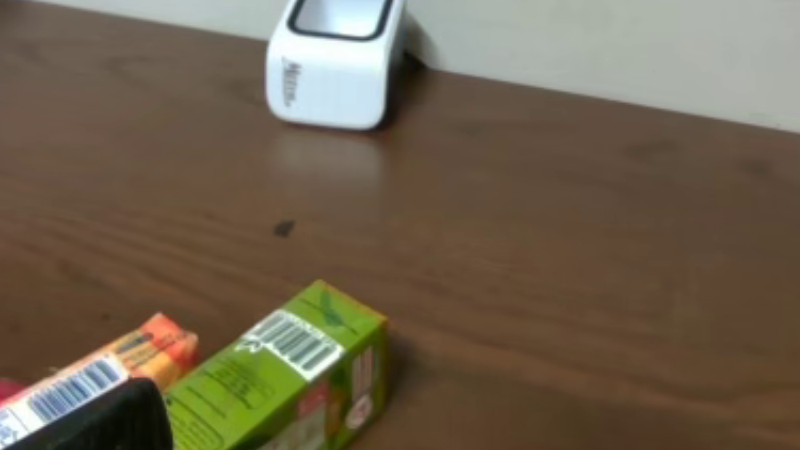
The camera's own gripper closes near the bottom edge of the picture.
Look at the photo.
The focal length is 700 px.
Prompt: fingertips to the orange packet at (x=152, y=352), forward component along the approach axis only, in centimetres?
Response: Approximately 12.2 cm.

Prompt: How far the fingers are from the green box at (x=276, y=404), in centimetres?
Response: 15.6 cm away.

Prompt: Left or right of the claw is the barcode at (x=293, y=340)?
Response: Left, no doubt.

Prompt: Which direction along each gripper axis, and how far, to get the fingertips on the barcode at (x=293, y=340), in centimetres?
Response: In the tool frame, the offset from the fingertips to the barcode at (x=293, y=340) is 7.7 cm to the left, 8.6 cm down and 13.1 cm forward.

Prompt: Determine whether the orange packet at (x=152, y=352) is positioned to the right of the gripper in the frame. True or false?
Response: False.

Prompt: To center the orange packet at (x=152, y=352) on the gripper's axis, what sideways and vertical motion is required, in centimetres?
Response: You'd move 12.4 cm to the left and 8.5 cm down.

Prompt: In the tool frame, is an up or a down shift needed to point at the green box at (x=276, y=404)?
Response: For pointing at the green box at (x=276, y=404), the required vertical shift in the tool frame is down.

